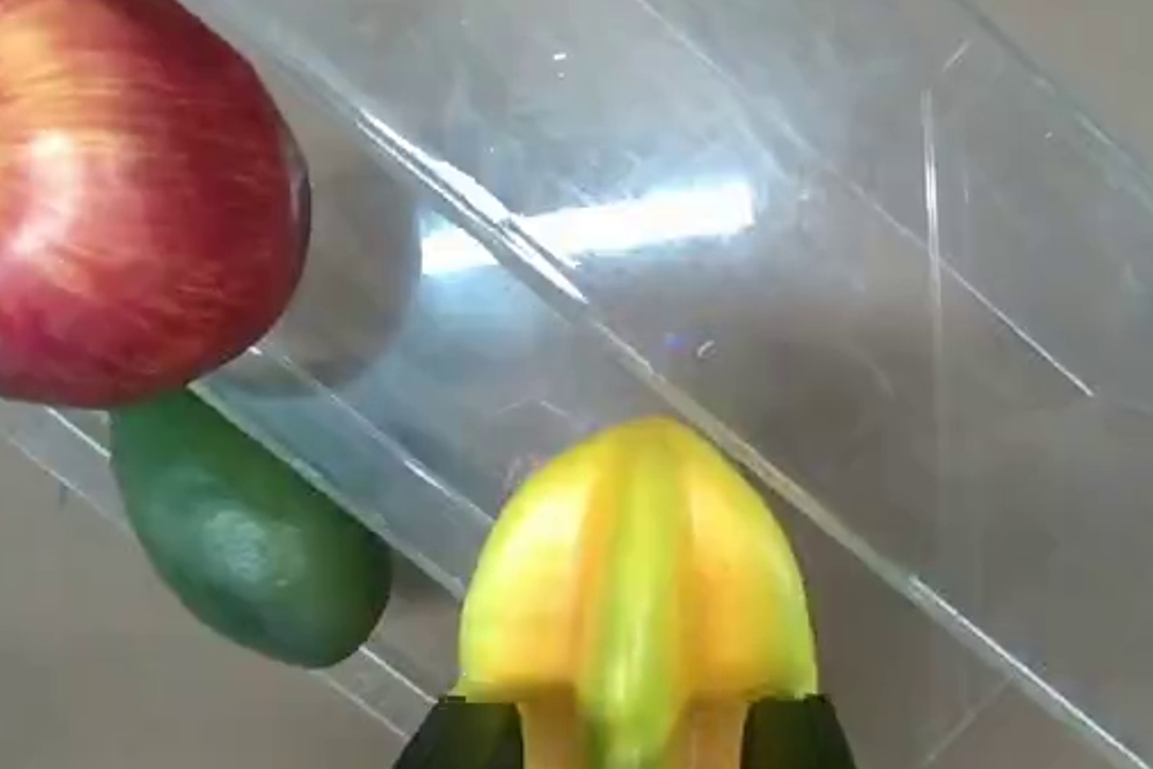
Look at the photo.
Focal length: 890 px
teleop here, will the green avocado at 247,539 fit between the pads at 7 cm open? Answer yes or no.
yes
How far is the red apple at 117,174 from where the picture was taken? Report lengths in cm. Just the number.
13.5
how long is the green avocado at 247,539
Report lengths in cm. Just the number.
8.6
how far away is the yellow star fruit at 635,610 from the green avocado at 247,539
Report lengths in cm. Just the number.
13.0
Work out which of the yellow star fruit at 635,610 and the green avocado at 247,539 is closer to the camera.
yellow star fruit
